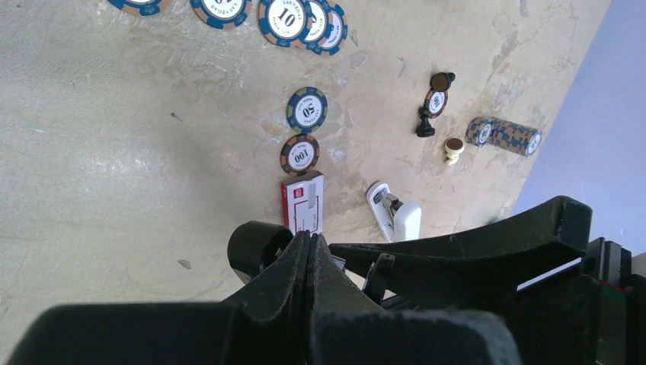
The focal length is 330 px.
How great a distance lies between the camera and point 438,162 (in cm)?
44.3

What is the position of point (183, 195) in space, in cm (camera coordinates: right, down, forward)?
(-10.9, 0.8, 24.6)

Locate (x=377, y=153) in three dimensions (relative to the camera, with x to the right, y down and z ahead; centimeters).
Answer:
(5.4, -3.5, 35.9)

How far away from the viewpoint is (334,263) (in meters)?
0.103

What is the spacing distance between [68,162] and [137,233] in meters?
0.067

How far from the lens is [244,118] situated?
0.249 m

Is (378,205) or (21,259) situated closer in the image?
(21,259)

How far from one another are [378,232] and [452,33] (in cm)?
24.7

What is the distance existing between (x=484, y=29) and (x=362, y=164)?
0.219 m

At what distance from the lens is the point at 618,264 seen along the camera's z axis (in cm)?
10.1

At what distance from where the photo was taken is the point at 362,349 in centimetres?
3.0

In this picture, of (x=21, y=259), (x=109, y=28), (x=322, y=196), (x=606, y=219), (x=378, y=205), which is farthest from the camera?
(x=606, y=219)

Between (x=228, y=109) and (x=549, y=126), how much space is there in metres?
0.641

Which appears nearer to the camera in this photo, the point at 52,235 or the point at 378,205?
the point at 52,235

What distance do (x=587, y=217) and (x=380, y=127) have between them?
0.826ft

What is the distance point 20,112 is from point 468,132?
1.493ft

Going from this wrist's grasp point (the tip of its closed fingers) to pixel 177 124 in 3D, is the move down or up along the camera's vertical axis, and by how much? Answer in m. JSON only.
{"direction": "up", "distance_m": 0.066}

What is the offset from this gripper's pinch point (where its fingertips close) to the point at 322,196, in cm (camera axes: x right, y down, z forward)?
(0.2, -1.3, 17.1)

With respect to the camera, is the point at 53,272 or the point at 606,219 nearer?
the point at 53,272

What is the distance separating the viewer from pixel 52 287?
0.218 meters

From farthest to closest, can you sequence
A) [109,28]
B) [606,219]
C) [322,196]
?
[606,219] > [322,196] > [109,28]

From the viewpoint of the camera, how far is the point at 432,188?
46.2cm

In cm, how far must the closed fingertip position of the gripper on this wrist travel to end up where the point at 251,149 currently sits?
13.8

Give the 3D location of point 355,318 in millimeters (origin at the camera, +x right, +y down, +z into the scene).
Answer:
(3, 13, 33)

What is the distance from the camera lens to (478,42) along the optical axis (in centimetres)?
38.4

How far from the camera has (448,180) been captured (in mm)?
479

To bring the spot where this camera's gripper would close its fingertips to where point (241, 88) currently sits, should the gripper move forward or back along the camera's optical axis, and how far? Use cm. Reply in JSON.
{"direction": "forward", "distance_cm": 9.0}
